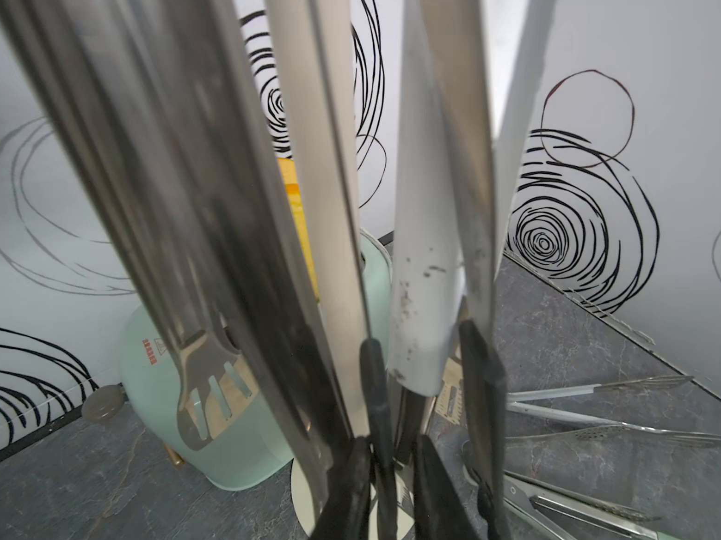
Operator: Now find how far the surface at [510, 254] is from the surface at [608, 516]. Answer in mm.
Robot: about 409 mm
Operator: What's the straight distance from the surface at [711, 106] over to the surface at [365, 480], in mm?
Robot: about 479 mm
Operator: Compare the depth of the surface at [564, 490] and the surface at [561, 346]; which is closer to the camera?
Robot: the surface at [564, 490]
